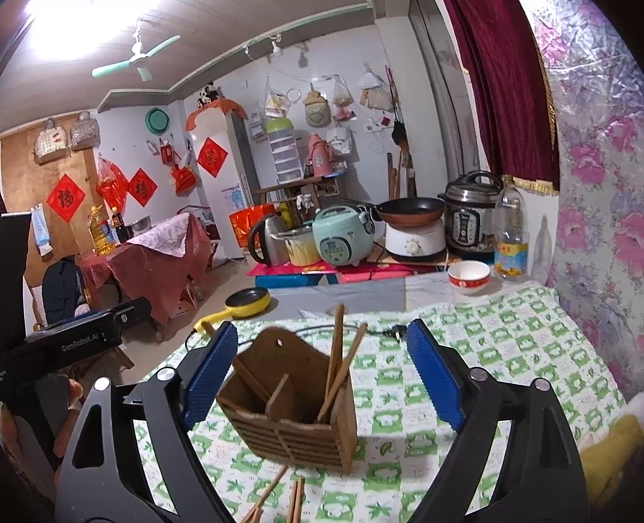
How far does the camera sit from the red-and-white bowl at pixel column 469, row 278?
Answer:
Roughly 55.7cm.
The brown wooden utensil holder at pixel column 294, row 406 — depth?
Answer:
Roughly 25.5cm.
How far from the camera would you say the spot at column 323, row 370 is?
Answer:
Roughly 24.4cm.
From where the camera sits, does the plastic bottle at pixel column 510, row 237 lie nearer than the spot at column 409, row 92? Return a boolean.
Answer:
True
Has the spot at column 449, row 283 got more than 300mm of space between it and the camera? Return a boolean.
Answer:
True
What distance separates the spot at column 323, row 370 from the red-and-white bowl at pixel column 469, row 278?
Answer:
Roughly 49.5cm.
